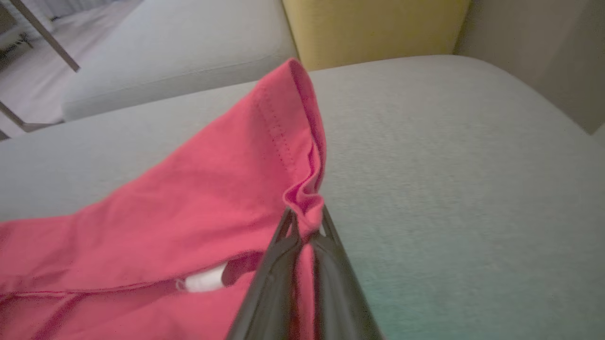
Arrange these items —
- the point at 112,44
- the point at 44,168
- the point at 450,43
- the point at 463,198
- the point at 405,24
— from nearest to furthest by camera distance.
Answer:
1. the point at 463,198
2. the point at 44,168
3. the point at 405,24
4. the point at 450,43
5. the point at 112,44

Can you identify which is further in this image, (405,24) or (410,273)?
(405,24)

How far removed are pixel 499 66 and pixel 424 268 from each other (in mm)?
430

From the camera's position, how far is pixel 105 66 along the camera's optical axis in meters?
0.50

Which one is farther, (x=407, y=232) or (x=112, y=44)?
(x=112, y=44)

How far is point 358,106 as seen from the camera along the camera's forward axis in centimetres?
27.1

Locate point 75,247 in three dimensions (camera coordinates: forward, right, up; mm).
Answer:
(171, -173, -44)

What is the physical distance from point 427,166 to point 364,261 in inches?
4.22

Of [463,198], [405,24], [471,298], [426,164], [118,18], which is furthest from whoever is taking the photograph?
[118,18]

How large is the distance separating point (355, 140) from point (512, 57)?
1.153 ft

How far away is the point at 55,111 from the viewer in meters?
1.18

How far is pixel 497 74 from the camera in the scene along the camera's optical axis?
0.31 metres

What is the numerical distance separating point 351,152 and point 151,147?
0.22 m

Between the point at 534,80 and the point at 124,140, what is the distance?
583 mm

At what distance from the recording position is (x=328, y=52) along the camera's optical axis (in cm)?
43.5

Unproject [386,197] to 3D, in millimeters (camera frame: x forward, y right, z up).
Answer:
(192, 69, -7)

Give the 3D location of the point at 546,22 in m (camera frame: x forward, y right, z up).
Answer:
(0.296, 0.336, 0.231)

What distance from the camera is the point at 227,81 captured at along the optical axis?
1.599 ft

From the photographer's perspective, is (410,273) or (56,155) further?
(56,155)

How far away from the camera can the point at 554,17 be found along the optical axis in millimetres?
284

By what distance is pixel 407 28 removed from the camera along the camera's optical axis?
40.3cm

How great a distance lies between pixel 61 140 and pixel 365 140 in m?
0.40

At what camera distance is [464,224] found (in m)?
0.17
